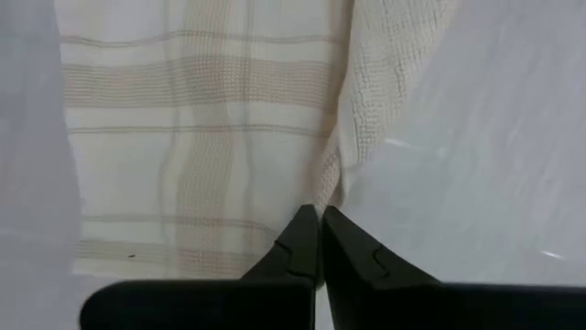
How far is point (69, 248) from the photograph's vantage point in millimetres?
153

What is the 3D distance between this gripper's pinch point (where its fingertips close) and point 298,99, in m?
0.06

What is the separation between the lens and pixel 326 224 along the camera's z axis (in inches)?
3.48

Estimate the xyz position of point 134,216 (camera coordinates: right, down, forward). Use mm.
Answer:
(-81, 25, 149)

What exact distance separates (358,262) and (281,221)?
0.08 m

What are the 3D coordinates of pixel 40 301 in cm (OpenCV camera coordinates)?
(-13.4, 7.1, 15.6)

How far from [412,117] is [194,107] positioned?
110mm

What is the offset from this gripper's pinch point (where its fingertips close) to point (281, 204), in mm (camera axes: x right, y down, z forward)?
(-17, 0, 34)

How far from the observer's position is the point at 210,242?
0.15 metres

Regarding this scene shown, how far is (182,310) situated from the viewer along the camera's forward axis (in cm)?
3.6

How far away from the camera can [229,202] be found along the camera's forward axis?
0.475 feet

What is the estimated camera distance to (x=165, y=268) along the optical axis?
14.9 cm

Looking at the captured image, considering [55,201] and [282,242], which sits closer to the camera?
[282,242]

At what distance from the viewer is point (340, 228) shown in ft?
0.28

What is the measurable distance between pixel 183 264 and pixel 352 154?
9.9 centimetres

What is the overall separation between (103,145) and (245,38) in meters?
0.09

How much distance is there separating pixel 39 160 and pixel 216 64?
10.3 centimetres

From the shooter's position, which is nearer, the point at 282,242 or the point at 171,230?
the point at 282,242

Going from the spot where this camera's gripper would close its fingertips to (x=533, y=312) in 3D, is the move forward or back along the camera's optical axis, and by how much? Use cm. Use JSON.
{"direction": "back", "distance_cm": 7.4}

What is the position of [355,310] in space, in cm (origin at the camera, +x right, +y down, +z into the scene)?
(1.4, 3.2, 6.6)

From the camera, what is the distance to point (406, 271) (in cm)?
6.1

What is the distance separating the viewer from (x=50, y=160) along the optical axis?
149 millimetres

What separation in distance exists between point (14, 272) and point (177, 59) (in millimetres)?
140

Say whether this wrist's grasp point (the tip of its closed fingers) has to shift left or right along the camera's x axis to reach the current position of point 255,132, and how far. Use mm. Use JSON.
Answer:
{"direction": "left", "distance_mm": 29}
